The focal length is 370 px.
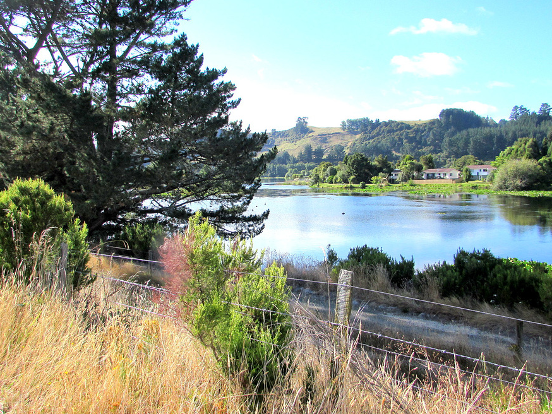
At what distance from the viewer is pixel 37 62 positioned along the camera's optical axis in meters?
11.0

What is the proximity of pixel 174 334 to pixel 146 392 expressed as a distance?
732mm

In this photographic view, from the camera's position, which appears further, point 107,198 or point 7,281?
point 107,198

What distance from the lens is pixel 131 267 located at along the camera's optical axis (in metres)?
9.57

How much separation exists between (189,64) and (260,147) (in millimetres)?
3410

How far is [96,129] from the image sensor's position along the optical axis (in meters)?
9.85

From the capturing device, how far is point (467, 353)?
4.94 metres

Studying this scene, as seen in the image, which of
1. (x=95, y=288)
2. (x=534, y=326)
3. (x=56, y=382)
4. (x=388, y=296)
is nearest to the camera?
(x=56, y=382)

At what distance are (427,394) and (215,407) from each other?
5.06ft

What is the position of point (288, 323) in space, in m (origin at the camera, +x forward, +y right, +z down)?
(2.40, 0.08, 0.75)

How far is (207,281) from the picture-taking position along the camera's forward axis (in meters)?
2.49

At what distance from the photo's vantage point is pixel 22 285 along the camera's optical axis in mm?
3762

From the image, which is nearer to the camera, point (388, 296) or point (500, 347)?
point (500, 347)

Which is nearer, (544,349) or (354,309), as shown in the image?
(544,349)

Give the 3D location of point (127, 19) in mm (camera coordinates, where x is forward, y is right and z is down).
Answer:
(10854, -4381, -5551)

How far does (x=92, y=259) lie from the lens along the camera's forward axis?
904cm

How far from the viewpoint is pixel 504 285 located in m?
7.26

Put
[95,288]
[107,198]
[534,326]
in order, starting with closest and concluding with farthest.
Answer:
[95,288] < [534,326] < [107,198]

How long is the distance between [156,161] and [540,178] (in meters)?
67.0

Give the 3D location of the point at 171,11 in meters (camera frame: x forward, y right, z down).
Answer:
(11.80, -3.36, -6.27)

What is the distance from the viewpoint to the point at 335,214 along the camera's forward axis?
32.4 metres

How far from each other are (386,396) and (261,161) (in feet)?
33.9

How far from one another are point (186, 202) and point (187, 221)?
973 mm
